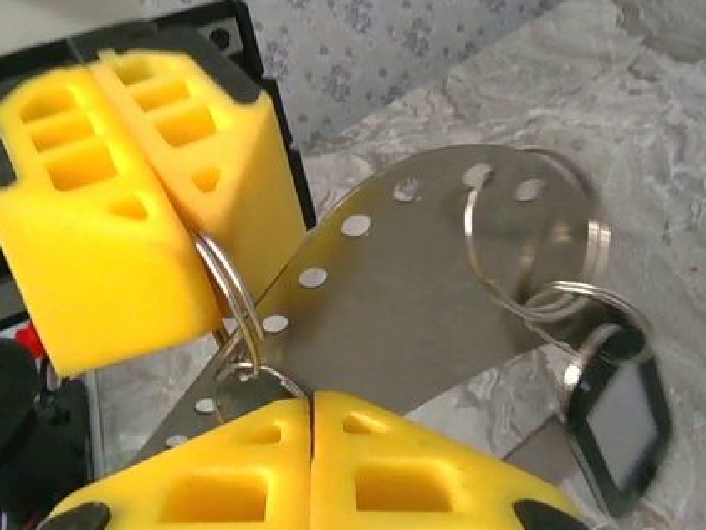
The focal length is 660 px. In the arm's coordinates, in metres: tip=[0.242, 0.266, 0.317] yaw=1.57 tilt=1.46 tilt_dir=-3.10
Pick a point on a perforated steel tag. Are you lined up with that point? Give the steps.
Perforated steel tag: at (427, 283)
Where the gripper would land if lowered straight down: below the image
Error right in the image ≈ 0.020 m
Error up in the image ≈ 0.034 m
Image right, in the arm's axes = (cos(yaw), sin(yaw)) = (cos(1.57), sin(1.57)) = (0.001, 1.000)
Image up, in the arm's axes = (-sin(yaw), cos(yaw)) = (-1.000, 0.001)
Move = error right × image right + error up × image up = 0.020 × (0.001, 1.000) + 0.034 × (-1.000, 0.001) = (-0.034, 0.020) m
New position = tip + move = (0.242, 0.266) + (-0.034, 0.020) = (0.208, 0.286) m
Length of the move = √((-0.034)² + 0.020²) = 0.039 m
Lined up (within 0.02 m)? 0.039 ≥ 0.02, so no
